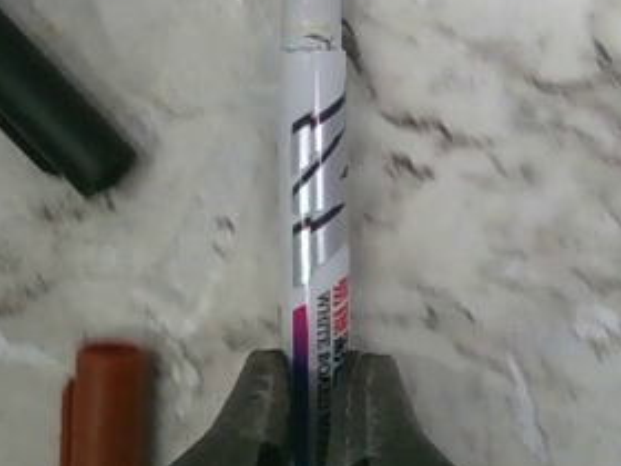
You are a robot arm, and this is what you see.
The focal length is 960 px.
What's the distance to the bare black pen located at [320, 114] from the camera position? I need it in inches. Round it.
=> 6 inches
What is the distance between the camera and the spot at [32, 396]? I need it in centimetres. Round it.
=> 16 centimetres
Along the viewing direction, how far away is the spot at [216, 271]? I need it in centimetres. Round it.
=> 16 centimetres
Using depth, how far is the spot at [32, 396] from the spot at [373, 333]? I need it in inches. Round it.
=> 2 inches
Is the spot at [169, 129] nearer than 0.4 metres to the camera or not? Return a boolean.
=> True
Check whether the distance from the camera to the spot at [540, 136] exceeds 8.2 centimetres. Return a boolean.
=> True
